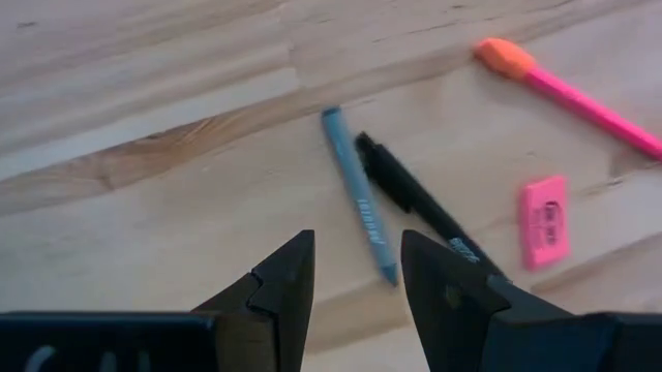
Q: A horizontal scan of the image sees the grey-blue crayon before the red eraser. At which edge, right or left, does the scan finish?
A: right
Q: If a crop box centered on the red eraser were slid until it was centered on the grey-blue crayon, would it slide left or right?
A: left
